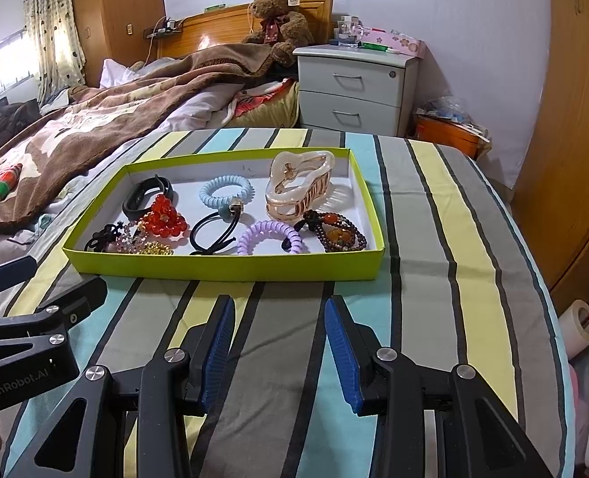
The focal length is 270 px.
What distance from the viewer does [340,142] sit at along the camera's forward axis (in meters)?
0.375

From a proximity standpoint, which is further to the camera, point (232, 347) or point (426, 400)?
point (232, 347)

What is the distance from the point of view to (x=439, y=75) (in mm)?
960

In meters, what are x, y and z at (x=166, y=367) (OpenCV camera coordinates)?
(-0.037, 0.038, 0.068)

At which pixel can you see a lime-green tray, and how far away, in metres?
[236,268], 0.189 metres

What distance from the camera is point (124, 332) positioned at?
0.168m

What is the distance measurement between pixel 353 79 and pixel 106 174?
80.3cm

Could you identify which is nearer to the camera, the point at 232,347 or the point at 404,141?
the point at 232,347

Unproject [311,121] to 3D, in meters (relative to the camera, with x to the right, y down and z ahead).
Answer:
(0.070, -0.453, 0.987)

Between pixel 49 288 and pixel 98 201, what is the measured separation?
4.38 inches

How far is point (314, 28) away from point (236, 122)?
719mm

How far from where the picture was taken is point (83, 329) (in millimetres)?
165

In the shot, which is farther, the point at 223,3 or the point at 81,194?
the point at 223,3

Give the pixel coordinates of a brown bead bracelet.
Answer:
[338, 232]

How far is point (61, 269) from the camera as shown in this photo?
0.208 m

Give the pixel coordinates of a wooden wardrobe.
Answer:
[582, 115]

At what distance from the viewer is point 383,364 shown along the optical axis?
2.91 inches

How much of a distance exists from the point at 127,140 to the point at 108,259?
1.754 feet

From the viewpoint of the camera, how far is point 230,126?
0.790 metres

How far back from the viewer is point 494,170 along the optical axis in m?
1.070
